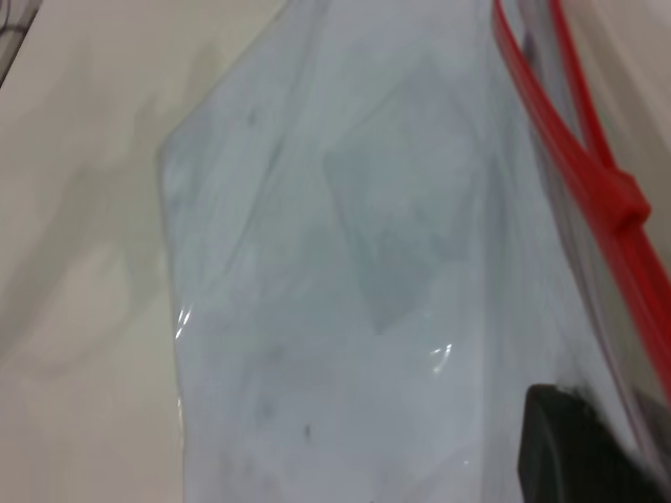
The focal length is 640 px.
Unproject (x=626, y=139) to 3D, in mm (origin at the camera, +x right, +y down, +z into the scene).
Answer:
(79, -31, 170)

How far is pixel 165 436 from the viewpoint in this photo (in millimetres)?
273

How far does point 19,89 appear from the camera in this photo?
508 mm

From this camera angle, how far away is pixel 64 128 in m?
0.432

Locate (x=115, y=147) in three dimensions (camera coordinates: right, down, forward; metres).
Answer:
(-0.127, -0.065, 0.382)

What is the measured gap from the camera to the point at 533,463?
11.5 centimetres

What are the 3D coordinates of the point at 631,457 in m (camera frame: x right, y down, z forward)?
(0.053, 0.035, 0.113)

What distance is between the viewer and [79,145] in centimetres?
41.2

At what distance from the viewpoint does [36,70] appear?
497mm

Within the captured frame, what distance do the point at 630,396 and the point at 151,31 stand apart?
349 mm

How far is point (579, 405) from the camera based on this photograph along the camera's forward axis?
113 millimetres

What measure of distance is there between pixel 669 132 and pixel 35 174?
15.91 inches

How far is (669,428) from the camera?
4.20 inches

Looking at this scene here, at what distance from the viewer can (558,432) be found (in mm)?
104
